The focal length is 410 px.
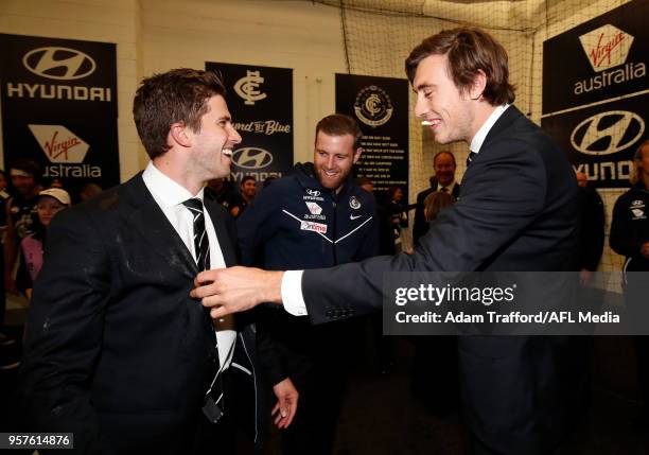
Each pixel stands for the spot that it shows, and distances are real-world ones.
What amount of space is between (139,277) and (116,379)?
0.96ft

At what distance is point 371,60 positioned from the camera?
7398 millimetres

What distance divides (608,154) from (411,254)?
236 inches

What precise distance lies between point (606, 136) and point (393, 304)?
19.9 feet

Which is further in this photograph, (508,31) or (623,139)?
(508,31)

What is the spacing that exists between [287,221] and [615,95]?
5.64 m

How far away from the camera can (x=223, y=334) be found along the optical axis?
139 centimetres

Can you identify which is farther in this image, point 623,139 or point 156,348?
point 623,139

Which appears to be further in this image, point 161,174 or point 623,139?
point 623,139

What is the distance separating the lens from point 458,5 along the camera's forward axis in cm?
744

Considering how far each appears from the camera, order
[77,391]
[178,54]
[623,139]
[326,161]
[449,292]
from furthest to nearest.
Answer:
[178,54] → [623,139] → [326,161] → [449,292] → [77,391]

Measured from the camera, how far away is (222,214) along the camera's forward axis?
5.39 ft

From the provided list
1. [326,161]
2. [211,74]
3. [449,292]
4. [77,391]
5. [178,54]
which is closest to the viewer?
[77,391]

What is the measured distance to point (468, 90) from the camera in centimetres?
138

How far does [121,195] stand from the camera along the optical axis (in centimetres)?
121

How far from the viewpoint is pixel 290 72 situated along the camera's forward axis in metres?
6.88

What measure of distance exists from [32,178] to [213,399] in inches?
144

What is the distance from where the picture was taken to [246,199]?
6.20 metres

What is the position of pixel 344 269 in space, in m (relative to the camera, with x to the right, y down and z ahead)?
(0.06, 0.12, 1.18)

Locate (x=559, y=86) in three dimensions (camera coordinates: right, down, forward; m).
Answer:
(3.69, -2.22, 6.38)

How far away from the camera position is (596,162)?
19.3ft

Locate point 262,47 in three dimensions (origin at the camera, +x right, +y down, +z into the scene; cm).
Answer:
(-105, -305, 687)

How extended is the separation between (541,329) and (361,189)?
148 centimetres
